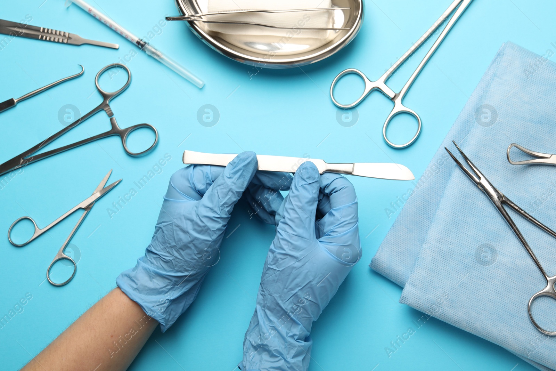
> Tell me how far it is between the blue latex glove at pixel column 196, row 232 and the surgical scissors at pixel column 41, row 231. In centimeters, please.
Best guess: 14.5 centimeters.
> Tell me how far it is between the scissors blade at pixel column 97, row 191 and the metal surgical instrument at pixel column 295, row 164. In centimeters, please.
Best guess: 17.4 centimeters.
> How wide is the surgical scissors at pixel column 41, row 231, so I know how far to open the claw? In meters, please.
I'd put it at 0.061 meters.
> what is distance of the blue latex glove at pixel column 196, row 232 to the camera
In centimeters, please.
Estimated at 36.9 centimeters.
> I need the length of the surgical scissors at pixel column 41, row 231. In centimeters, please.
around 9.8 centimeters
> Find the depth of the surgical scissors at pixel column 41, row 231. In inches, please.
That's 16.4 inches.
